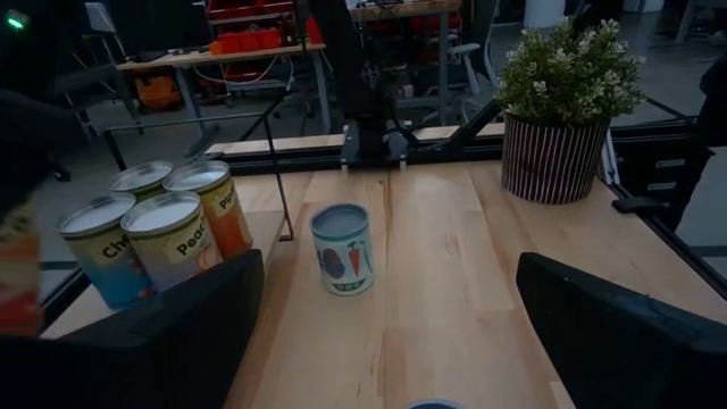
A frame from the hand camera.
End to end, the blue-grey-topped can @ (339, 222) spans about 10.2 cm.
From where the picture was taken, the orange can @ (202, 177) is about 37.7 cm away.
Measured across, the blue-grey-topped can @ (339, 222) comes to 5.9 cm.
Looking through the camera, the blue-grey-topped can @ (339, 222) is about 40.6 cm away.
